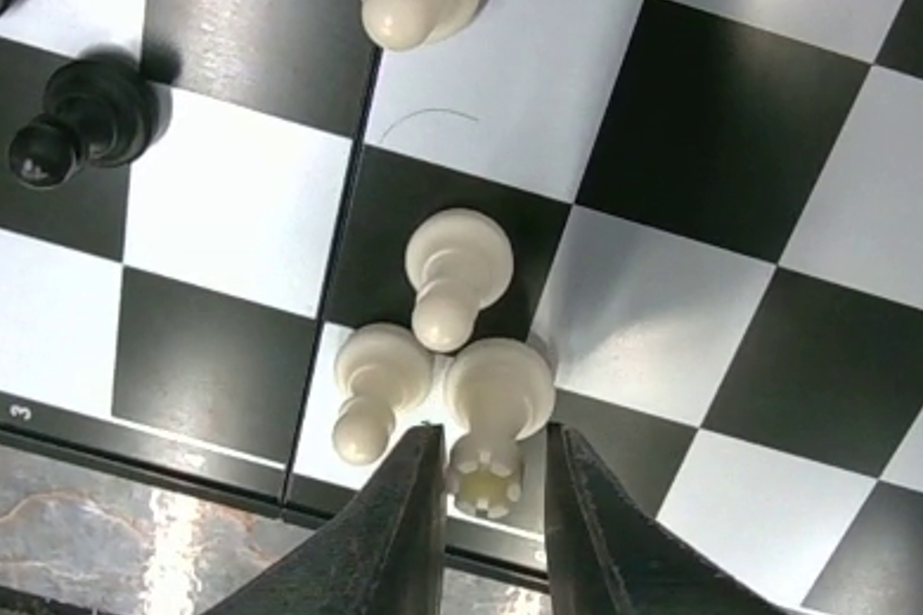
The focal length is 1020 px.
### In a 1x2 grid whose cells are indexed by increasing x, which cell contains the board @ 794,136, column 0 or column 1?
Column 1

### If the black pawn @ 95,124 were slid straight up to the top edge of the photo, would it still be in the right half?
No

